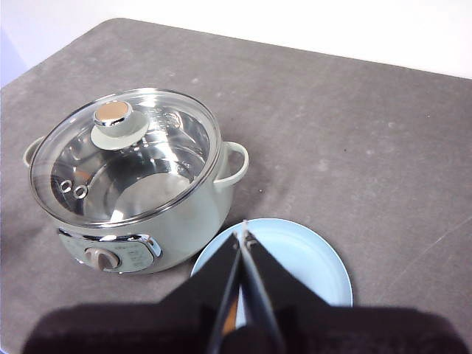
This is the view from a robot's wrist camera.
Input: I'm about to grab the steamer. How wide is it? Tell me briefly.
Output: Maybe 242 mm.
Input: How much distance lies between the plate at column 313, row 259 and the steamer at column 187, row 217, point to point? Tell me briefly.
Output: ~178 mm
